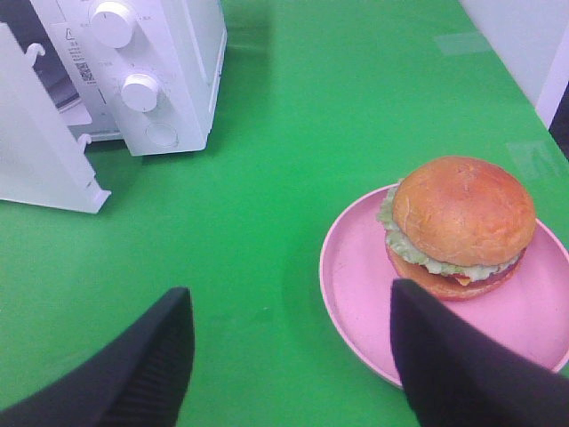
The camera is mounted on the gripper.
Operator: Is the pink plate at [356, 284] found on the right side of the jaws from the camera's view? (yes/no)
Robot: Yes
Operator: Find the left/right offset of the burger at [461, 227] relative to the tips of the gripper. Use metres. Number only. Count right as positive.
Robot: +0.136
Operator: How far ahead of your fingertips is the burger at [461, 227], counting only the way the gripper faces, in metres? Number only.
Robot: 0.199
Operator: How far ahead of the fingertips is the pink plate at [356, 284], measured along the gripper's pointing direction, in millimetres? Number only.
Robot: 247
